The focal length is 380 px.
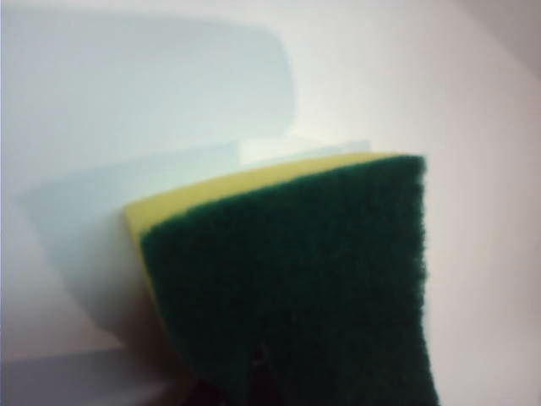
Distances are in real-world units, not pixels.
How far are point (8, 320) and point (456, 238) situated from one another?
0.146 metres

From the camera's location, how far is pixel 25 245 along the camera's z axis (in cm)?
8.5

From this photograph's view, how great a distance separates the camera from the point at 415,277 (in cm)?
13.8

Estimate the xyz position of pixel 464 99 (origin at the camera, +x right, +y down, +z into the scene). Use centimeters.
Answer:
(7.2, -4.0, 14.9)

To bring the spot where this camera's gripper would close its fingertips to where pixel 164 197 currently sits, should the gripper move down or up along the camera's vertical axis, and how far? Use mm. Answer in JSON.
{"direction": "up", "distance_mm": 40}

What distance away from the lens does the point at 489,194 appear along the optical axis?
159 millimetres

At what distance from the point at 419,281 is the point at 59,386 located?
115mm

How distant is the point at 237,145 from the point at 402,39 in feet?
0.237

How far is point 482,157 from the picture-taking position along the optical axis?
0.510ft

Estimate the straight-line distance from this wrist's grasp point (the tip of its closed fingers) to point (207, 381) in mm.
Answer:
14

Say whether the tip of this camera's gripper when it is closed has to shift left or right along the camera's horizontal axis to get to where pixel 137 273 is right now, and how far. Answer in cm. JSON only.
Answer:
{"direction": "left", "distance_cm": 2.6}

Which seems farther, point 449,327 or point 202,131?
point 449,327

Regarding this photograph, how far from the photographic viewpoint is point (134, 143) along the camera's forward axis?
0.094 metres

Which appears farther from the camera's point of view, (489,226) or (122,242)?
(489,226)

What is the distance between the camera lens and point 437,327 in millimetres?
148

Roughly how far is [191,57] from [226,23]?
1.4cm

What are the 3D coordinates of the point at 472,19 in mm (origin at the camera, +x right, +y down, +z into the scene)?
(75, -71, 148)

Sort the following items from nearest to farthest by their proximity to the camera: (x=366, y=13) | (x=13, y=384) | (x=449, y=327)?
1. (x=13, y=384)
2. (x=366, y=13)
3. (x=449, y=327)

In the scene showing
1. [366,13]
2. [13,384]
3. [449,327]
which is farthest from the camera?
[449,327]

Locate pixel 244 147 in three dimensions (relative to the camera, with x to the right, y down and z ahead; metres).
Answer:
(-0.009, -0.016, 0.108)

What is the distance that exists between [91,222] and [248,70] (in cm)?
5.7

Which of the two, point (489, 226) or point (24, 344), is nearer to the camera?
point (24, 344)

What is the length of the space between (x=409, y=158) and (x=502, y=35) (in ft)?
0.239

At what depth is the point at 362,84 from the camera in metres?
0.126

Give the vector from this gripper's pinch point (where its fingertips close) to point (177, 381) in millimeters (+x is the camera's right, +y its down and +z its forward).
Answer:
(-17, 9, 7)

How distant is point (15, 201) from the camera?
0.083 metres

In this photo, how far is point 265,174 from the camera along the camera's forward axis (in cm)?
11.1
